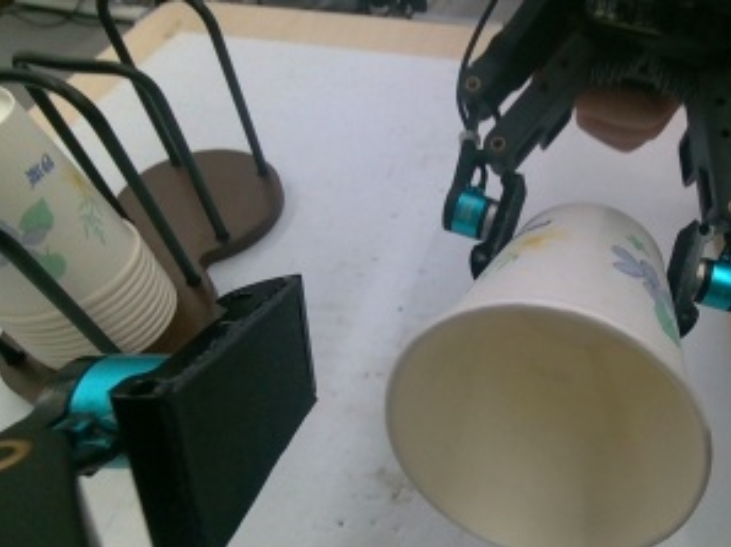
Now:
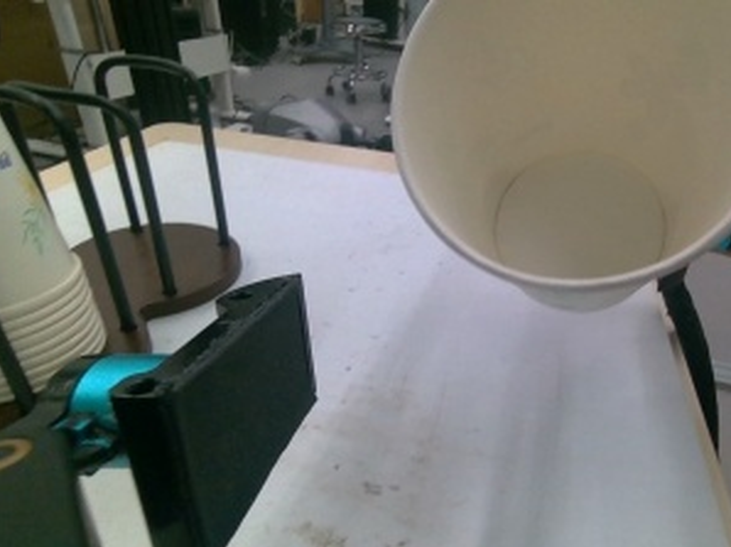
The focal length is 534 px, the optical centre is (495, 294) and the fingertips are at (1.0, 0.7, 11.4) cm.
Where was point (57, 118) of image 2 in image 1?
[78, 103]
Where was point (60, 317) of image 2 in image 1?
[135, 293]
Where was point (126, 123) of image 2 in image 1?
[140, 81]
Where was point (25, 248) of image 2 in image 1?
[89, 241]
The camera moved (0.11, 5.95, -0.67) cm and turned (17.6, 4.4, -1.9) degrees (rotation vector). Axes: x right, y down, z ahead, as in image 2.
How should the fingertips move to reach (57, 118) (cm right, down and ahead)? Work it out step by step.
Same point in image 1: (78, 103)
Lens distortion: small
With the camera's turn undone = (78, 103) rotated by (-17.6, -4.4, 1.9) degrees = (42, 254)
Parallax in y = 254 - 118 = 136 px
Pixels from centre = 254 - 294 = -40 px
Depth = (focal length · move down - pixels from centre · move ahead) / parallax = (534 · 5.95 - (-40) · (-0.67)) / 136 = (3177.3 - 26.8) / 136 = 3150.5 / 136 = 23.2 cm
Right of the camera ≈ -19.3 cm
Down from the camera ≈ -7.7 cm
Offset = (right, down, depth) - fingertips = (-19.3, -7.7, 23.2) - (1.0, 0.7, 11.4) = (-20.3, -8.4, 11.8) cm
If I closed now, would that point be between the fingertips? no
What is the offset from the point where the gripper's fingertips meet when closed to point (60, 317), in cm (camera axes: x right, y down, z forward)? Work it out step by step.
Same point in image 1: (135, 293)
Lens distortion: small
With the camera's turn undone = (135, 293) rotated by (-17.6, -4.4, 1.9) degrees = (50, 453)
Parallax in y = 453 - 317 = 136 px
Pixels from centre = 453 - 294 = 159 px
Depth = (focal length · move down - pixels from centre · move ahead) / parallax = (534 · 5.95 - 159 · (-0.67)) / 136 = (3177.3 - (-106.53)) / 136 = 3283.83 / 136 = 24.1 cm
Right of the camera ≈ -19.9 cm
Down from the camera ≈ 1.1 cm
Offset = (right, down, depth) - fingertips = (-19.9, 1.1, 24.1) - (1.0, 0.7, 11.4) = (-20.9, 0.4, 12.7) cm
If I closed now, would that point be between the fingertips? no
